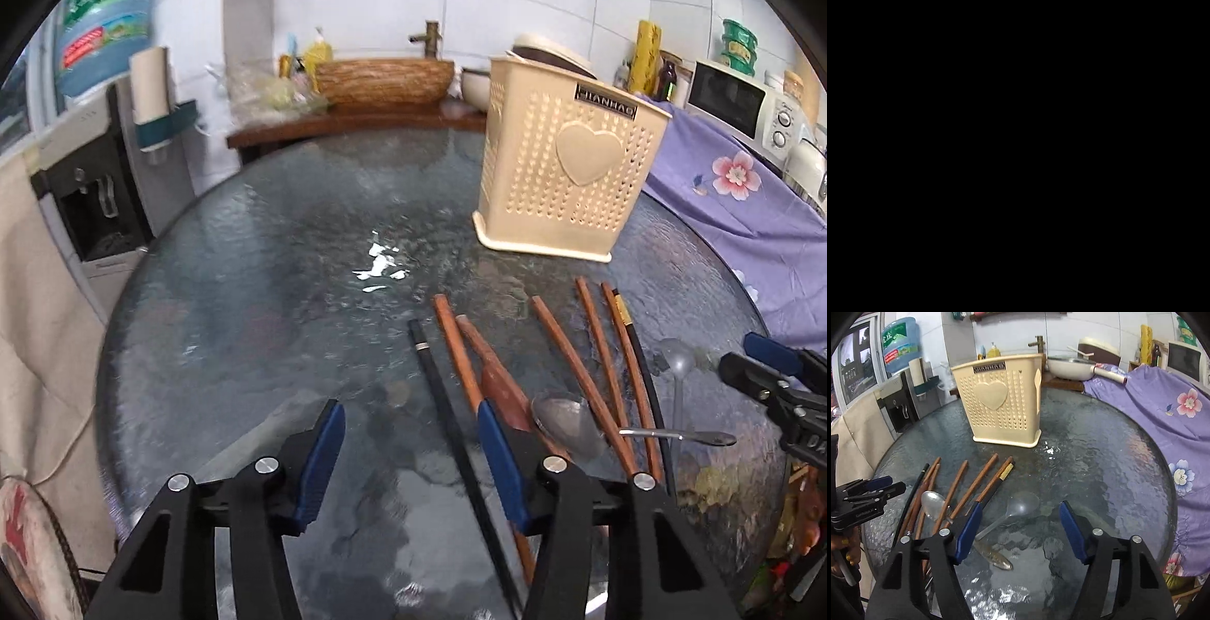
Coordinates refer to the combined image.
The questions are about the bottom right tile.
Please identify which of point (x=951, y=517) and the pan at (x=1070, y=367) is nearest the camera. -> Point (x=951, y=517).
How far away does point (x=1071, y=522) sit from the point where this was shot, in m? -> 0.087 m.
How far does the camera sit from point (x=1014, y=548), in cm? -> 13.9 cm.
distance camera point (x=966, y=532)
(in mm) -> 76 mm.
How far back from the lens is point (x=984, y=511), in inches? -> 6.9 in.
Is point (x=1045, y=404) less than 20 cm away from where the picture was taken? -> No.
